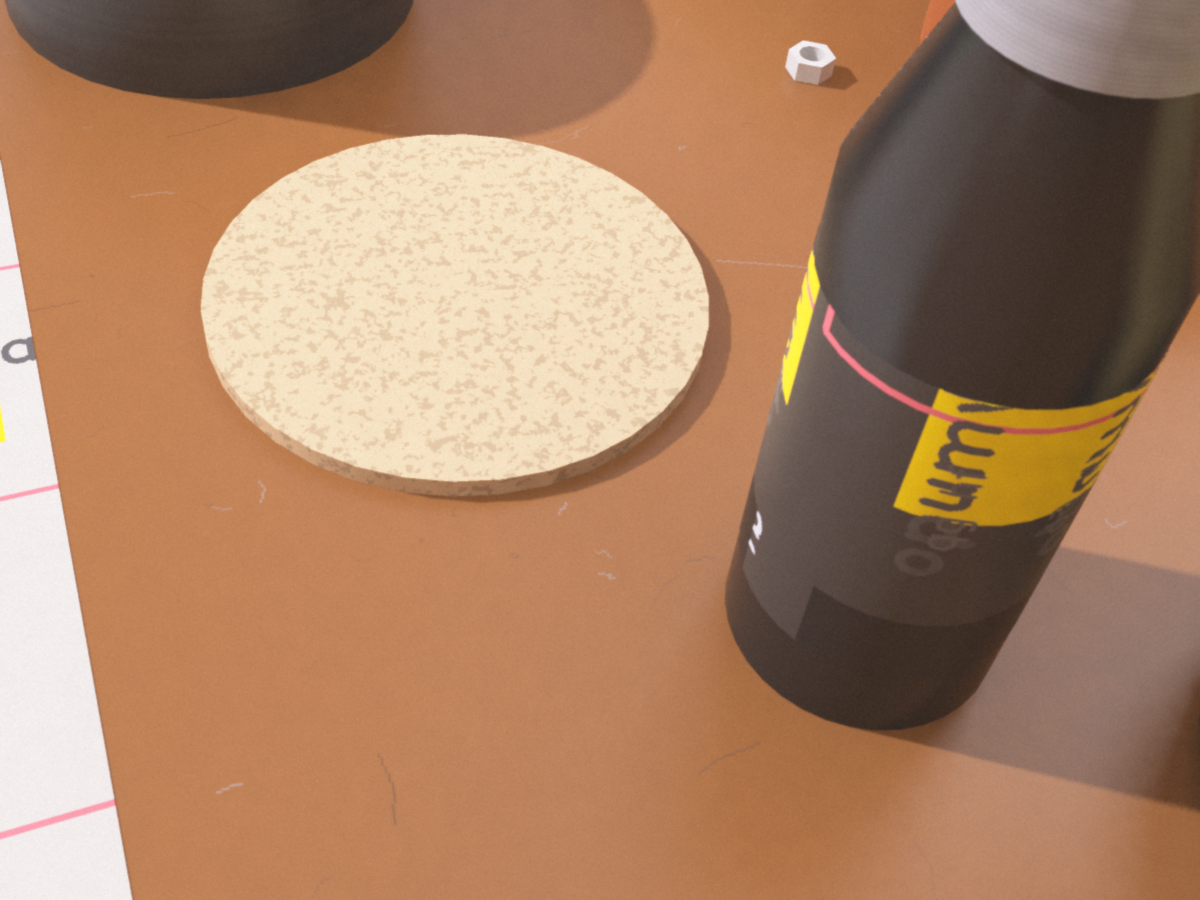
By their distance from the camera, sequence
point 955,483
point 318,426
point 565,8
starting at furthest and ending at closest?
1. point 565,8
2. point 318,426
3. point 955,483

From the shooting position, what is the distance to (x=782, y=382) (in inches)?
7.21

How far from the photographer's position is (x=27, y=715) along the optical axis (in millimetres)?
199

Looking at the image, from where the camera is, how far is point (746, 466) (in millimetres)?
242

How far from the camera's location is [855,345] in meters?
0.160

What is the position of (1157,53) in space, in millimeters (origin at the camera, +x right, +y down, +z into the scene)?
(52, -37, 127)

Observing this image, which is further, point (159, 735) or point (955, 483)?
point (159, 735)

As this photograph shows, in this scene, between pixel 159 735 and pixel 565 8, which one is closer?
pixel 159 735

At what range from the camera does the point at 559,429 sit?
238mm

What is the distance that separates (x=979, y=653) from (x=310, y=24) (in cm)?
19.5

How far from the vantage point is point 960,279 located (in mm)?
145

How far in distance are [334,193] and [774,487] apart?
0.128 metres

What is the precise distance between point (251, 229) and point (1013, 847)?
6.93 inches

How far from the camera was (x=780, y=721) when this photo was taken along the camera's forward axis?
209mm

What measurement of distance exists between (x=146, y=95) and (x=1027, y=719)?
0.724 feet

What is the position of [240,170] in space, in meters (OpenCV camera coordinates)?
(-0.075, -0.058, 0.283)

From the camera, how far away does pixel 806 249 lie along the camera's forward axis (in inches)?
11.09
